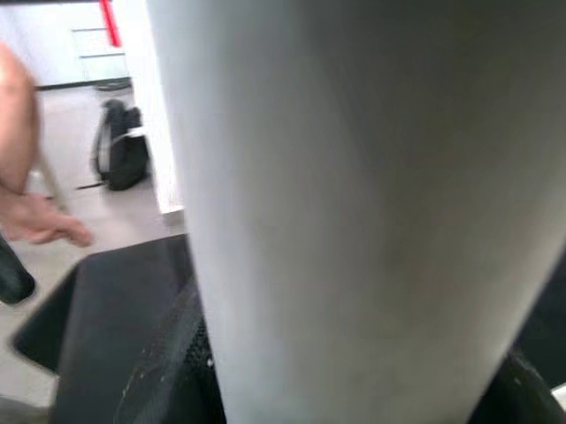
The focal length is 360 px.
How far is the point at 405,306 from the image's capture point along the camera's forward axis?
2.05 inches

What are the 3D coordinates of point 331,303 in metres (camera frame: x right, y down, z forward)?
(0.007, 0.013, 0.052)

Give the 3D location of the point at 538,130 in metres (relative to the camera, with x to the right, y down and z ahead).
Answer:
(0.030, -0.009, 0.042)

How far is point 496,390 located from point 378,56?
0.061 metres

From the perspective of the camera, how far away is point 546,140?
0.043 m

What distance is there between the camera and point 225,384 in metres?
0.065

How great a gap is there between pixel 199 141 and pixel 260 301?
26mm

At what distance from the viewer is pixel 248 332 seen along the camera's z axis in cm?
6.0

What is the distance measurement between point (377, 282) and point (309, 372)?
2.1 cm

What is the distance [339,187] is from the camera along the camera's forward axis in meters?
0.045

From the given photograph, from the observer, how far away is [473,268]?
0.051m

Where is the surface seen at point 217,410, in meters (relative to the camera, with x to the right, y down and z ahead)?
(-0.012, 0.037, 0.066)

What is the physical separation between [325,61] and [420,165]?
17 millimetres

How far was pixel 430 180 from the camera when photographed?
0.044m

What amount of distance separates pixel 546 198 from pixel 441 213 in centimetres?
1.4

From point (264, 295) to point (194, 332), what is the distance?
0.063 ft

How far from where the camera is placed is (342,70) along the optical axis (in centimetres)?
4.0

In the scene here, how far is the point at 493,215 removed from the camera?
47 mm
